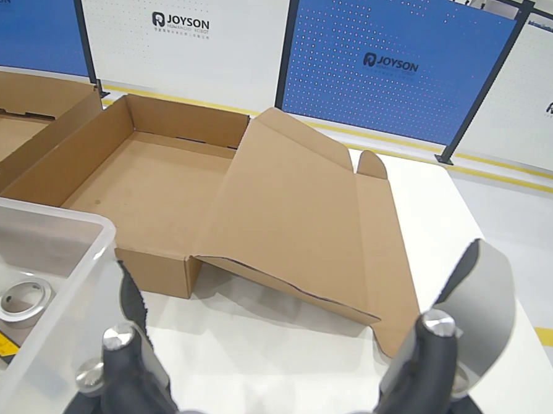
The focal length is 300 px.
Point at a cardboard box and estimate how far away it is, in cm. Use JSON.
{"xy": [280, 212], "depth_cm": 36.0}
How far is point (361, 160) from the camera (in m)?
0.531
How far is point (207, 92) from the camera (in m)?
2.357
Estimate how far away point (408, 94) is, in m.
2.197
